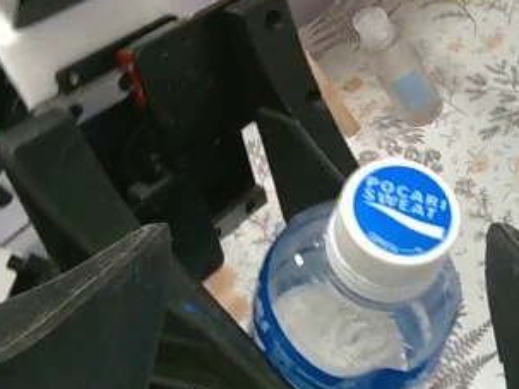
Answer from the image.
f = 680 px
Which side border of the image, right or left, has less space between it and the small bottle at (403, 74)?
right
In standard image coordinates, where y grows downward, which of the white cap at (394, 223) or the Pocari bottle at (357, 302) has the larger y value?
the Pocari bottle
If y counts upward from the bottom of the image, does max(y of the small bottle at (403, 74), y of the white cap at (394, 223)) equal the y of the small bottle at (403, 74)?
yes
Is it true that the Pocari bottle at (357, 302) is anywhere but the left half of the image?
yes
